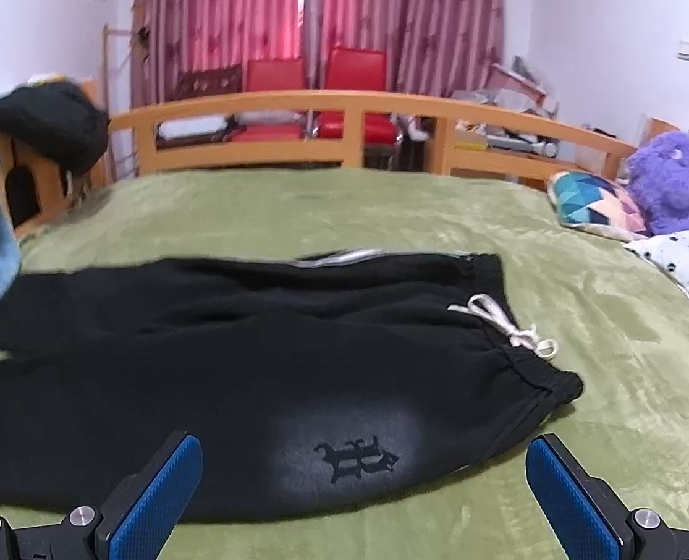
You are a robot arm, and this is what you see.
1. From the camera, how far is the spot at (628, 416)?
35.7 centimetres
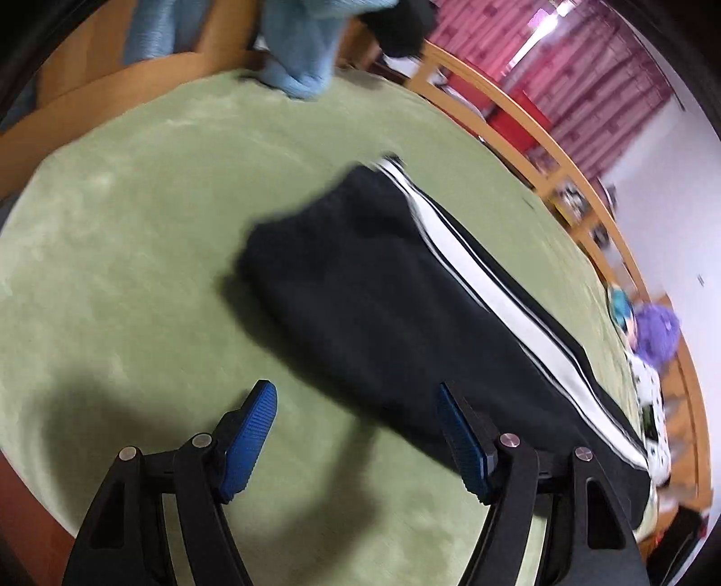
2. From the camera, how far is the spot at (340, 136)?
33.8 centimetres
